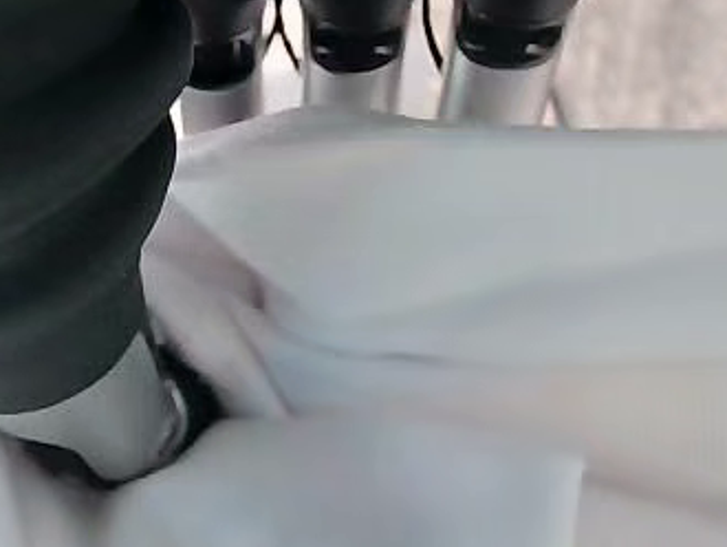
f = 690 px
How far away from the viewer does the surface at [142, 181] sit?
6.3 cm, roughly.
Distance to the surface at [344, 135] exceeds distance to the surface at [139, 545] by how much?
Roughly 2.8 cm.
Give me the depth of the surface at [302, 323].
Depth: 9.2 cm.
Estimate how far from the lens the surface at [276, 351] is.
9.1 cm, roughly.
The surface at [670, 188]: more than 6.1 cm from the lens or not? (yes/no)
Yes.
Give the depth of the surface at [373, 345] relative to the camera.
It's roughly 9.3 cm from the lens.
